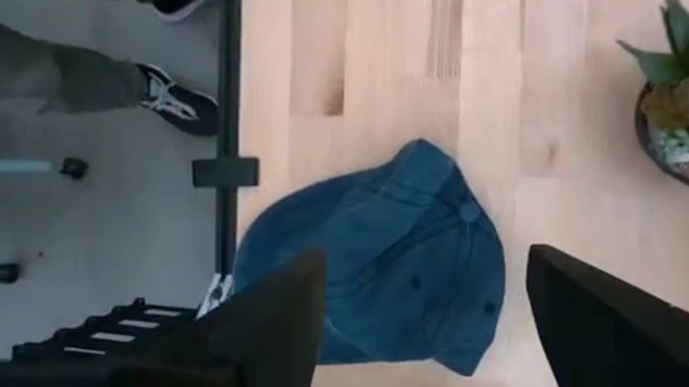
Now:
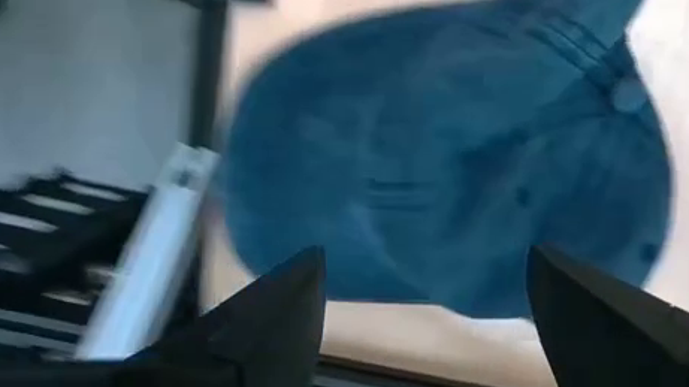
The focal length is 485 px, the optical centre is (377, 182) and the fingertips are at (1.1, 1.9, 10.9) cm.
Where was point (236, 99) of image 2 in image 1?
[240, 243]
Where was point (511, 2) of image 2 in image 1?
[385, 170]
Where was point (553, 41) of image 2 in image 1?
[400, 194]
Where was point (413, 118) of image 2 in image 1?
[334, 245]
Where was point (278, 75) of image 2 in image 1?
[261, 226]
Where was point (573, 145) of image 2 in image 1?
[445, 245]
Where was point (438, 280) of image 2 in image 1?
[364, 338]
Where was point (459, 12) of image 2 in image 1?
[359, 178]
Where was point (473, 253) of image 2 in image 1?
[384, 319]
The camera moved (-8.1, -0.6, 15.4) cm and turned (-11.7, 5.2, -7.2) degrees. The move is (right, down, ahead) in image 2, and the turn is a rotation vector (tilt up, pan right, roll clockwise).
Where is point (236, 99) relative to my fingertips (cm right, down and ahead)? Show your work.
Match in image 1: (240, 243)
Lens distortion: small
With the camera's turn undone = (240, 243) rotated by (11.7, -5.2, 7.2) degrees = (191, 123)
Parallax in x = 191 - 236 = -45 px
Pixels from centre = 191 - 377 = -186 px
Depth = (focal length * move right - pixels from centre * move ahead) / parallax = (485 * (-8.1) - (-186) * 15.4) / (-45) = (-3928.5 - (-2864.4)) / (-45) = -1064.1 / (-45) = 23.6 cm
Right of the camera = (x - centre x) * depth / focal length = (236 - 377) * 23.6 / 485 = -6.9 cm
Down from the camera = (y - centre y) * depth / focal length = (99 - 182) * 23.6 / 485 = -4.0 cm
From the fingertips = (right, down, depth) - fingertips = (-6.9, -4.0, 23.6) - (1.1, 1.9, 10.9) = (-8.0, -5.9, 12.7) cm
Between the fingers? no
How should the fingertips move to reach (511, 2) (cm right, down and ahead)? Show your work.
Match in image 1: (385, 170)
Lens distortion: small
With the camera's turn undone = (385, 170) rotated by (11.7, -5.2, 7.2) degrees = (348, 67)
Parallax in x = 348 - 511 = -163 px
Pixels from centre = 348 - 377 = -29 px
Depth = (focal length * move right - pixels from centre * move ahead) / parallax = (485 * (-8.1) - (-29) * 15.4) / (-163) = (-3928.5 - (-446.6)) / (-163) = -3481.9 / (-163) = 21.4 cm
Right of the camera = (x - centre x) * depth / focal length = (511 - 377) * 21.4 / 485 = 5.9 cm
Down from the camera = (y - centre y) * depth / focal length = (2 - 182) * 21.4 / 485 = -7.9 cm
From the fingertips = (right, down, depth) - fingertips = (5.9, -7.9, 21.4) - (1.1, 1.9, 10.9) = (4.8, -9.8, 10.5) cm
Between the fingers? no
